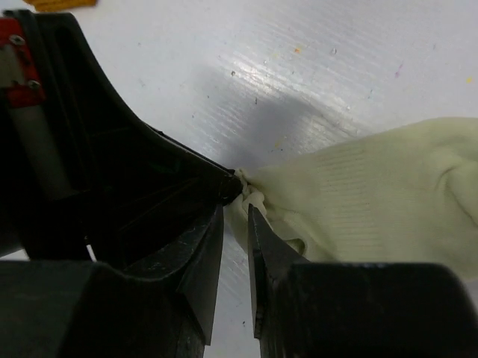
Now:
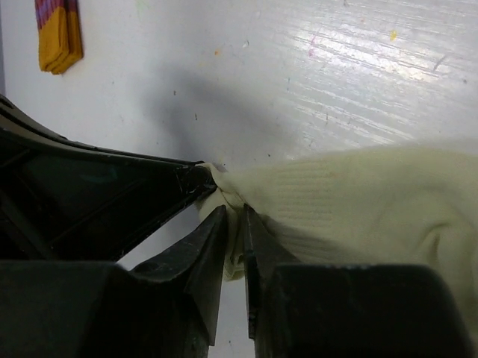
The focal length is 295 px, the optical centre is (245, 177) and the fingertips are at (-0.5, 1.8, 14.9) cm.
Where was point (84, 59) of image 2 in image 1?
[96, 8]
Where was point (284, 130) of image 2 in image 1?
[359, 130]
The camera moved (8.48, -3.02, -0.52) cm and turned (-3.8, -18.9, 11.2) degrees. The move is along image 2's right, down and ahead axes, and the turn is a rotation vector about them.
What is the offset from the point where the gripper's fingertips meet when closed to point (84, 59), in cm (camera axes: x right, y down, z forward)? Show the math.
In image 1: (96, 8)
Lens distortion: small
Without the rotation = (96, 8) rotated by (3.8, 18.9, -11.2) degrees = (172, 24)
Disparity in x = 172 − 84 = 88 px
Pixels from centre = 172 − 245 = -73 px
Depth = (focal length × move right − pixels from centre × move ahead) ÷ disparity = (295 × 8.48 − (-73) × (-0.52)) ÷ 88 = (2501.6 − 37.96) ÷ 88 = 2463.64 ÷ 88 = 28.0 cm
Right of the camera ≈ -15.5 cm
Down from the camera ≈ -11.4 cm
From the fingertips = (right, down, depth) − fingertips = (-15.5, -11.4, 28.0) − (-0.5, 1.8, 14.9) = (-15.0, -13.2, 13.1) cm
If I closed now, would that point be between the fingertips? no
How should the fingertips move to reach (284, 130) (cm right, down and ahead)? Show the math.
In image 1: (359, 130)
Lens distortion: small
Without the rotation = (359, 130) rotated by (3.8, 18.9, -11.2) degrees = (478, 60)
Disparity in x = 478 − 284 = 194 px
Pixels from centre = 478 − 245 = 233 px
Depth = (focal length × move right − pixels from centre × move ahead) ÷ disparity = (295 × 8.48 − 233 × (-0.52)) ÷ 194 = (2501.6 − (-121.16)) ÷ 194 = 2622.76 ÷ 194 = 13.5 cm
Right of the camera = (x − centre x) × depth ÷ focal length = (284 − 245) × 13.5 ÷ 295 = 1.8 cm
Down from the camera = (y − centre y) × depth ÷ focal length = (130 − 177) × 13.5 ÷ 295 = -2.2 cm
From the fingertips = (right, down, depth) − fingertips = (1.8, -2.2, 13.5) − (-0.5, 1.8, 14.9) = (2.3, -4.0, -1.4) cm
If I closed now, would that point be between the fingertips? no
